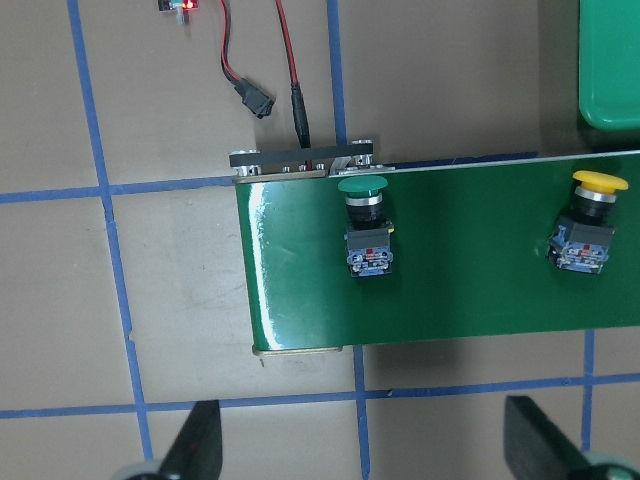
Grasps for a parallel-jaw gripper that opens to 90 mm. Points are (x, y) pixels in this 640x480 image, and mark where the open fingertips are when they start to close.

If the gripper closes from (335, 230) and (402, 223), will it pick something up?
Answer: Yes

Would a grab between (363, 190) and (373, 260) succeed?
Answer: No

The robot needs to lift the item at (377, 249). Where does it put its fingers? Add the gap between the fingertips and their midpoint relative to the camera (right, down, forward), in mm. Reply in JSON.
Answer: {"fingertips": [[333, 230], [403, 221]], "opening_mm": 59, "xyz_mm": [38, -13, 386]}

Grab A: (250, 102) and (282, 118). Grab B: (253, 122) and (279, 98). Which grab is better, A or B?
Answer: B

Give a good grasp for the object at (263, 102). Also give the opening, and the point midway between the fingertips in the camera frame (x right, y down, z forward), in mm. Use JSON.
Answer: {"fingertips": [[239, 114], [267, 81]], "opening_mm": 41, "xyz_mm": [-66, -136, 439]}

